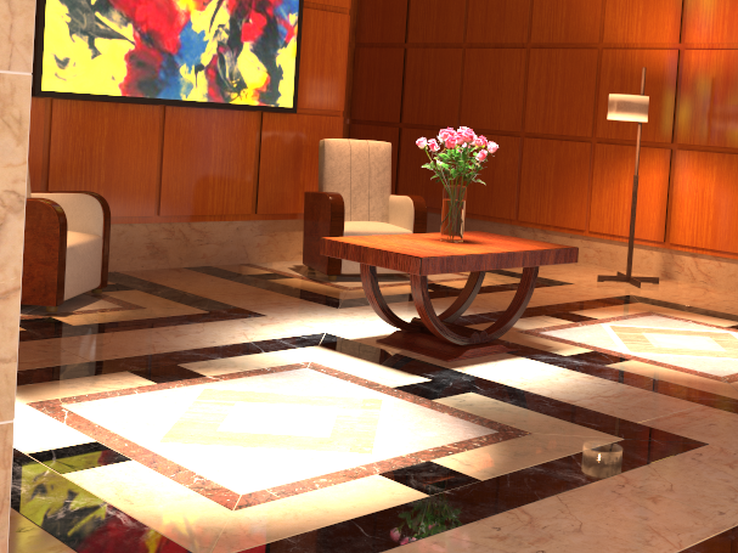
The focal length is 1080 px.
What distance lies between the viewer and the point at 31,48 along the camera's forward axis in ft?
6.08

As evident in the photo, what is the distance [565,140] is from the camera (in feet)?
30.2

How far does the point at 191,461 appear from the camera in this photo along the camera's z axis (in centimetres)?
364

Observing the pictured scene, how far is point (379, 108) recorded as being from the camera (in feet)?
36.0

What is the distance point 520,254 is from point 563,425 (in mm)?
1288

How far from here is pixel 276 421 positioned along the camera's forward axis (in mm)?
4132

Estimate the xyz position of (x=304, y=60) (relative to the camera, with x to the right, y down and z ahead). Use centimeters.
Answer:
(-49, -163, 808)

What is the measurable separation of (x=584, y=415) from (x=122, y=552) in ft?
6.96

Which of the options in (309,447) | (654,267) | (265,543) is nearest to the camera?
(265,543)

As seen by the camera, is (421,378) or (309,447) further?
(421,378)

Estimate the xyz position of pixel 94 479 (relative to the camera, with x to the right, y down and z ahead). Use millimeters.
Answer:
(-826, 608, 3438)

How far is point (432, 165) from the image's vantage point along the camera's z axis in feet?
18.1

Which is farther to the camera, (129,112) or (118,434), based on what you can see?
(129,112)

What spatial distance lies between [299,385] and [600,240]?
4.99 metres

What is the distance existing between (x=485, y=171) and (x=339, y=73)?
216cm

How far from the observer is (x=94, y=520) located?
10.2 ft

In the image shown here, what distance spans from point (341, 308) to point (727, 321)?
2455mm

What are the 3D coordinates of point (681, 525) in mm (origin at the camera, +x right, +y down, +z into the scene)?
(935, 744, 3240)

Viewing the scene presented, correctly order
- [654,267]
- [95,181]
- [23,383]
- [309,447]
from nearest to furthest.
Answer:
1. [309,447]
2. [23,383]
3. [95,181]
4. [654,267]

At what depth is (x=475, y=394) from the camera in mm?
4654

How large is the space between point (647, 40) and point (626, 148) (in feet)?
2.97

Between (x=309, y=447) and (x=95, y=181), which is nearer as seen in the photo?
(x=309, y=447)

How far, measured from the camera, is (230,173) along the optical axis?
781 cm
